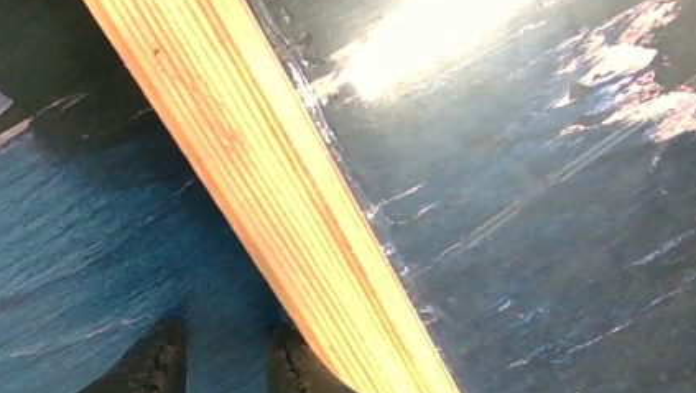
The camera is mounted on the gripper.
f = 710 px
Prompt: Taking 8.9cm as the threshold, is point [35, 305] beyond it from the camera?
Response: Yep

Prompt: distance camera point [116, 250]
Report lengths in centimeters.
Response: The distance between the camera and point [116, 250] comes out to 13.4cm.

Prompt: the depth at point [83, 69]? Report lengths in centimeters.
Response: From the viewpoint of this photo, point [83, 69] is 12.1cm away.

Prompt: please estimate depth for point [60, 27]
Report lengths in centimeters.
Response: Point [60, 27] appears at a camera distance of 11.7cm.

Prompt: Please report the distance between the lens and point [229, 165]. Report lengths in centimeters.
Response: The depth of point [229, 165] is 11.8cm.

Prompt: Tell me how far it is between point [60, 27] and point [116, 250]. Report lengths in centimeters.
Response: In the real scene, point [60, 27] and point [116, 250] are separated by 4.3cm, point to point.

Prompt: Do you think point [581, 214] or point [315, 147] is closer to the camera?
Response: Of point [581, 214] and point [315, 147], the one in front from the camera's view is point [315, 147].

